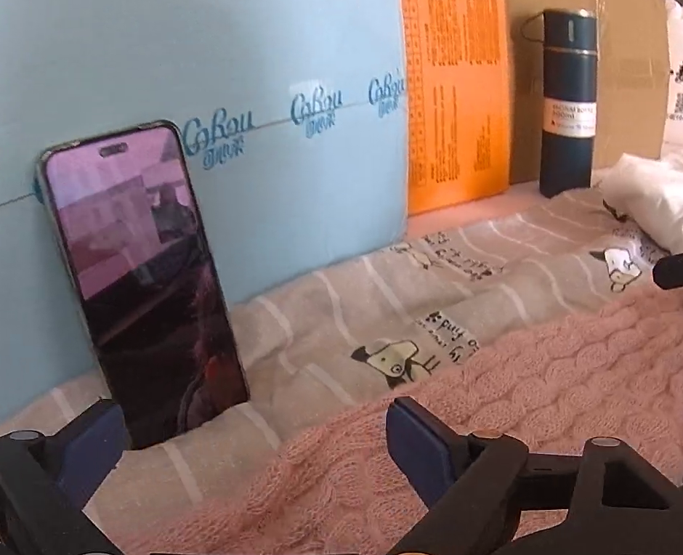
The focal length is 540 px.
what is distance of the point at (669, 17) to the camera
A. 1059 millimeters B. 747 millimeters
B
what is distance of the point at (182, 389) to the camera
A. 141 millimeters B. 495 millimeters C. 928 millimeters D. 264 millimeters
D
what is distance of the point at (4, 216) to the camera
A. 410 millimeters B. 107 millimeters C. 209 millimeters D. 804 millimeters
C
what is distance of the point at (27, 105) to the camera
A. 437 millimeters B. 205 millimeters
B
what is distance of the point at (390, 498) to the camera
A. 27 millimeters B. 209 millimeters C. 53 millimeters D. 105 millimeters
B
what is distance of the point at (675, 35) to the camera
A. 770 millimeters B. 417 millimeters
A
